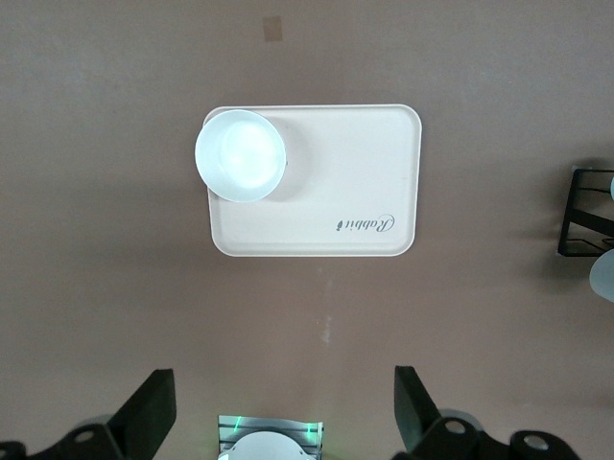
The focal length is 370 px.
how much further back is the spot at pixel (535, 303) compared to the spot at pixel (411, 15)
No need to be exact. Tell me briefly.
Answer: About 4 in.
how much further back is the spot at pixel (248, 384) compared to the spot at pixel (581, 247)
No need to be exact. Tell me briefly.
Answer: About 4 in.
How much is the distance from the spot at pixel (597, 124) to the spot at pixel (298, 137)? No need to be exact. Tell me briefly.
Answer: Close to 16 in.
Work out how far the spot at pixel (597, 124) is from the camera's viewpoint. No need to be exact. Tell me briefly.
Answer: Approximately 20 in.
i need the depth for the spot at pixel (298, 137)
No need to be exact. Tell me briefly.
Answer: The depth is 21 in.
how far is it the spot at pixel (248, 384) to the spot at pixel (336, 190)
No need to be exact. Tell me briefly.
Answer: 15 in
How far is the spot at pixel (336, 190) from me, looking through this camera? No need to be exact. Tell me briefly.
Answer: It's 22 in away.
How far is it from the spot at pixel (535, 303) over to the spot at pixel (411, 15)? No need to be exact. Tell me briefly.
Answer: Around 19 in.
